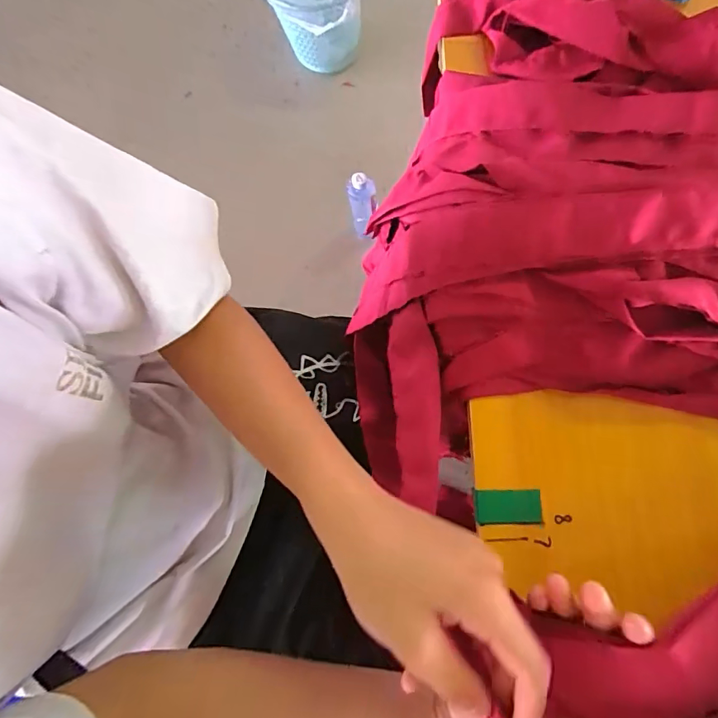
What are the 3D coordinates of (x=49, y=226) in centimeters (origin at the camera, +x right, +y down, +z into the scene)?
(-15.8, -7.1, 25.6)

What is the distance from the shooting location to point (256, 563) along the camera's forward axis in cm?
48.8

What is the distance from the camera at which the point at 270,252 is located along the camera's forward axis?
3.906 ft

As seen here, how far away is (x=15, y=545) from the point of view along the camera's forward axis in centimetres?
30.7

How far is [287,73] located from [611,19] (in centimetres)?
117.4

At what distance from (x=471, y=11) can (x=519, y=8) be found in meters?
0.071

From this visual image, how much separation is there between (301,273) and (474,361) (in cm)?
85.6

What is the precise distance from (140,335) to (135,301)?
28 mm

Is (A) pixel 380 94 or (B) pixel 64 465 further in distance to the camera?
(A) pixel 380 94

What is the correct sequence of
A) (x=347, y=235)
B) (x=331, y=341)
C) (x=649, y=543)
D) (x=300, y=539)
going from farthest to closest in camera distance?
(x=347, y=235)
(x=331, y=341)
(x=300, y=539)
(x=649, y=543)

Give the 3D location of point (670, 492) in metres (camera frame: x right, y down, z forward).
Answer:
(0.243, 0.102, 0.341)

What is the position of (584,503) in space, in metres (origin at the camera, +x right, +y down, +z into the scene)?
(0.171, 0.107, 0.340)

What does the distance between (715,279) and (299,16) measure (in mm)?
1154

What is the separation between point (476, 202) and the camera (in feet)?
1.119

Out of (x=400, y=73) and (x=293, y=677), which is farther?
(x=400, y=73)

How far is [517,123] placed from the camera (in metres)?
0.363

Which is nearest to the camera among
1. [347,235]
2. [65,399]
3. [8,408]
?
[8,408]

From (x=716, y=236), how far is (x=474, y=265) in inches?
6.90

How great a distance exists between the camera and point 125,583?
0.461 meters

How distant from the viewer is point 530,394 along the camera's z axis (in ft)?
1.161

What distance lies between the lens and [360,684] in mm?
338

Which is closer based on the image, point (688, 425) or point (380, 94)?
point (688, 425)

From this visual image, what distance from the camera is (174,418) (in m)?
0.477
